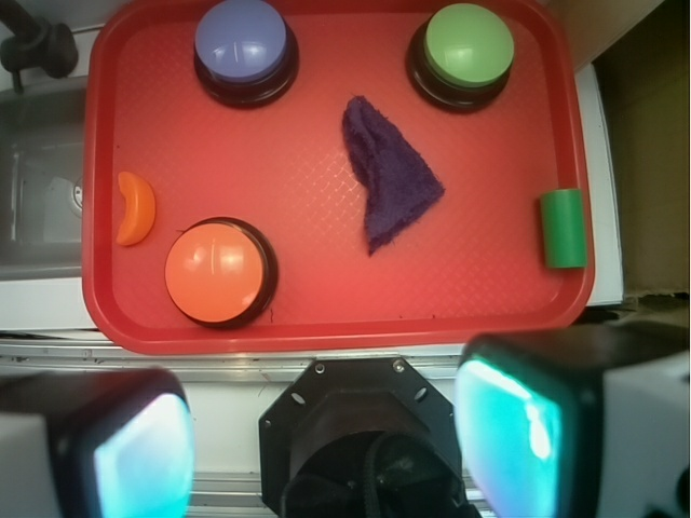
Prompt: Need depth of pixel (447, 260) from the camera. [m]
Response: Approximately 0.299 metres

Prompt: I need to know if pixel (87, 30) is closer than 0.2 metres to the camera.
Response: No

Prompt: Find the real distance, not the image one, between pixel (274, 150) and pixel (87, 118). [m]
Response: Approximately 0.166 metres

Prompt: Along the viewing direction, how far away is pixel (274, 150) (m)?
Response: Approximately 0.299 metres

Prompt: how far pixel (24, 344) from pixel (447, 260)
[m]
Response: Approximately 0.389 metres

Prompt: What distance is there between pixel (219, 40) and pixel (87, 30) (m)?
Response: Approximately 0.158 metres

